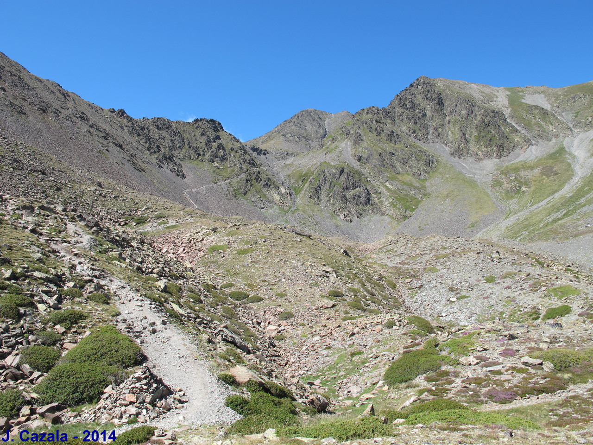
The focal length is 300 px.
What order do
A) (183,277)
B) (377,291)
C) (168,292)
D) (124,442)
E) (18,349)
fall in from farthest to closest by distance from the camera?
(377,291), (183,277), (168,292), (18,349), (124,442)

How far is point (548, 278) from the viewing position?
4353 centimetres

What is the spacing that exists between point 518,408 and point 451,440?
5.71 m

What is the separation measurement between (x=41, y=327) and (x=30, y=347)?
193 cm

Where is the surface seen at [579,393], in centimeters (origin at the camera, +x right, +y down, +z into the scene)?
(1417, 854, 1496)

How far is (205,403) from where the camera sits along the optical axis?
15.0 metres

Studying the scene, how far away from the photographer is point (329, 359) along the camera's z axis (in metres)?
26.0

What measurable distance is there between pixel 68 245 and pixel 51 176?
61115mm

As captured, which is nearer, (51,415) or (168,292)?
(51,415)

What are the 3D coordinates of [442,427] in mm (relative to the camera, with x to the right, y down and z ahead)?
(6165, 8673, 12656)

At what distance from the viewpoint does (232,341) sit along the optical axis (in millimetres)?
24031

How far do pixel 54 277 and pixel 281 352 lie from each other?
61.8 feet

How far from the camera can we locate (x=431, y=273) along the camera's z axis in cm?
5950

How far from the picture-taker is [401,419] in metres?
14.7

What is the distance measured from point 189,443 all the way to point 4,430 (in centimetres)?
663

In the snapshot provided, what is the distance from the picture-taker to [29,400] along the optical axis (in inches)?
490

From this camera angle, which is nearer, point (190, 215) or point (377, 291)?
point (377, 291)

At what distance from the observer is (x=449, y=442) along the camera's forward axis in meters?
11.1

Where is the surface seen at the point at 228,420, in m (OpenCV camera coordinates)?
(-3.25, 9.45, 14.31)

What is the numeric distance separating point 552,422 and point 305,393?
1312cm

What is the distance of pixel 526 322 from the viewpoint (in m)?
35.7

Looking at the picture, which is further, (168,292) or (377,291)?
(377,291)

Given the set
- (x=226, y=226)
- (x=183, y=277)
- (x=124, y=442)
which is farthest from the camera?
(x=226, y=226)
